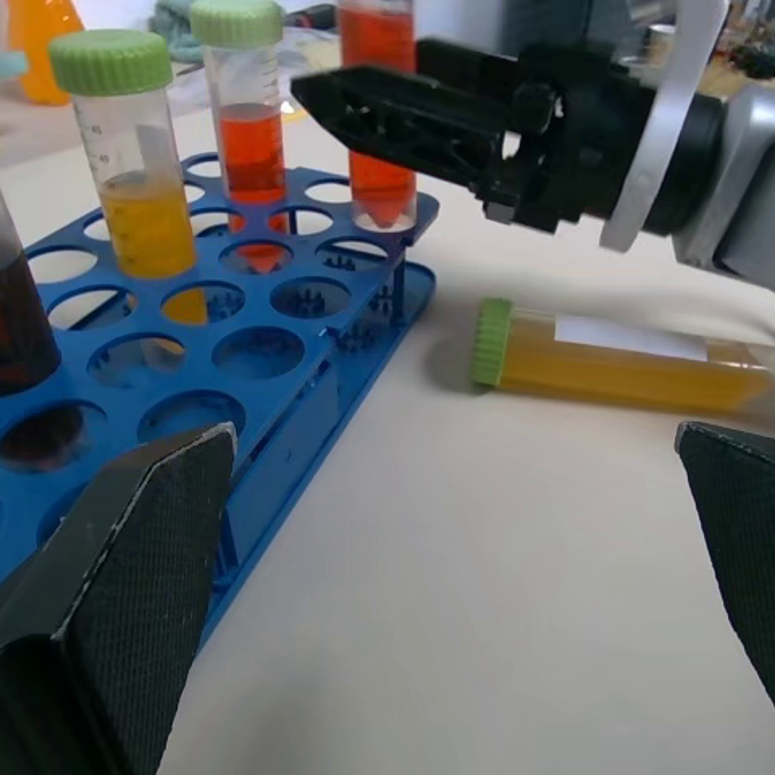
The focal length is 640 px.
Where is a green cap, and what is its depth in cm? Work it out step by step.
Location: (99, 63)
Endpoints: (51, 67), (169, 57)
Apparent size = sqrt((169 - 51)**2 + (67 - 57)**2) = 118 px
Physical size ~ 3.4 cm
Depth = focal length * physical size / apparent size = 640 * 3.4 / 118 = 18.4 cm
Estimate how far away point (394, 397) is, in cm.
25.3
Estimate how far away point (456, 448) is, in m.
0.233
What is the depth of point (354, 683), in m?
0.164
